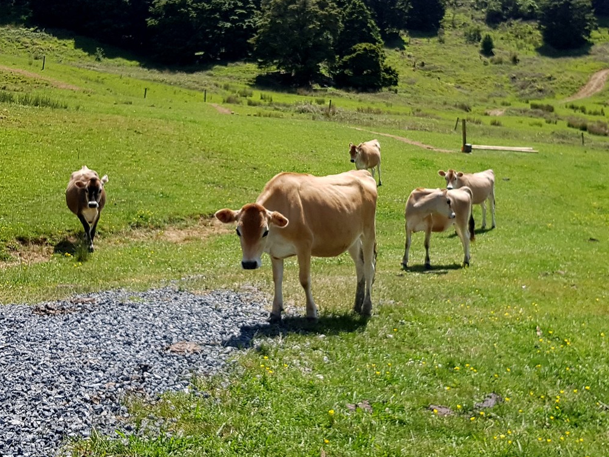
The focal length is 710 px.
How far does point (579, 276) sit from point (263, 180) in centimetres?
1636

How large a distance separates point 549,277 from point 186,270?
34.5 ft

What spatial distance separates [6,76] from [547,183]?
124 feet

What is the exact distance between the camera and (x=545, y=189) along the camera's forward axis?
1494 inches

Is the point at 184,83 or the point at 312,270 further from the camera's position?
the point at 184,83

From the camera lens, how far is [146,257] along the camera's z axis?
2160 cm

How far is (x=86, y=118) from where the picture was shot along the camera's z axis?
40.4 metres

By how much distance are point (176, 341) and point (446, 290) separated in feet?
26.6

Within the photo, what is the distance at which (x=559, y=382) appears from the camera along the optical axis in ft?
37.9

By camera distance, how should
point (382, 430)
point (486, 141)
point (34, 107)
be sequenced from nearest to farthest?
1. point (382, 430)
2. point (34, 107)
3. point (486, 141)

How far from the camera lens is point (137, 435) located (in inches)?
346

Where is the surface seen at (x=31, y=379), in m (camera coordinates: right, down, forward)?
(-3.69, 2.04, 9.90)

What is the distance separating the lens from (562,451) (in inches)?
361

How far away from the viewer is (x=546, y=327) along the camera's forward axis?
1444 cm

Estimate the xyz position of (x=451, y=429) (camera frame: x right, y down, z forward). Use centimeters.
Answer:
(198, 270, 966)

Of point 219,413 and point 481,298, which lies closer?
point 219,413

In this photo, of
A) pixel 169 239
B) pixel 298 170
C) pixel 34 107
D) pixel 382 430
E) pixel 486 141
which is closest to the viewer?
pixel 382 430

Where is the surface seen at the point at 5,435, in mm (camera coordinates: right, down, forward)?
(-3430, 2367, 8434)

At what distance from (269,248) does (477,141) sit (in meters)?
42.0

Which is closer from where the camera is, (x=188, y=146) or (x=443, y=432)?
(x=443, y=432)

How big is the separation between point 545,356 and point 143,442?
7.35 meters

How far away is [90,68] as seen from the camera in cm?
7880

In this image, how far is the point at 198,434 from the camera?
8.94 meters
